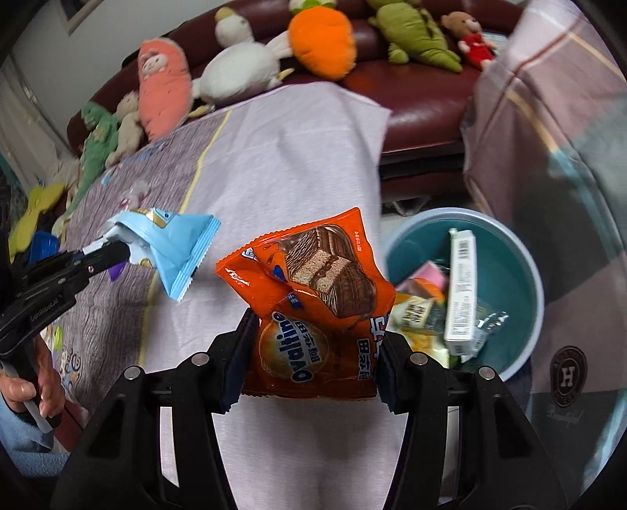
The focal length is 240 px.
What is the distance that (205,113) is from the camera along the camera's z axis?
640mm

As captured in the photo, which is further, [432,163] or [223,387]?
[432,163]

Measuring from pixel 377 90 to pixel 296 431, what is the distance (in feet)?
2.411

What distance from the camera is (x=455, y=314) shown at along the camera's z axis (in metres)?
0.227

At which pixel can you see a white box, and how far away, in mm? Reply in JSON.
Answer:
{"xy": [461, 290], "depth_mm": 237}

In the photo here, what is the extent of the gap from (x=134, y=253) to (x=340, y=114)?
1.194 feet

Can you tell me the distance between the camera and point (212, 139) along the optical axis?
422 millimetres

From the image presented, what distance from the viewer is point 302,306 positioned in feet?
0.286

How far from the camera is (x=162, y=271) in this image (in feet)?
0.428

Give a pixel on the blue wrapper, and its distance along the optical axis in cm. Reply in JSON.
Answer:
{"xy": [176, 243], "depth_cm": 13.8}

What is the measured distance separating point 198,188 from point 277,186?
148 mm

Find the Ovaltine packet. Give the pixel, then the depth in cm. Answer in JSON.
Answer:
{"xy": [314, 302], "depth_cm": 8.5}

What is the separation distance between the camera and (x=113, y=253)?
14.2 centimetres

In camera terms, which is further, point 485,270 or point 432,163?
point 432,163

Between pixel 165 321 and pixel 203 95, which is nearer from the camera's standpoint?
pixel 165 321

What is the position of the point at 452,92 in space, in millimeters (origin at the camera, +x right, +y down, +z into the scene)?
(376, -426, 451)

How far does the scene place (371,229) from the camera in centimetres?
22.8

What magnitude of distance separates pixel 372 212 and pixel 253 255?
7.12 inches

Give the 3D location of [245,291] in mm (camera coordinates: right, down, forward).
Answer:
(-28, 17, 100)

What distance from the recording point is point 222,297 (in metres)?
0.224
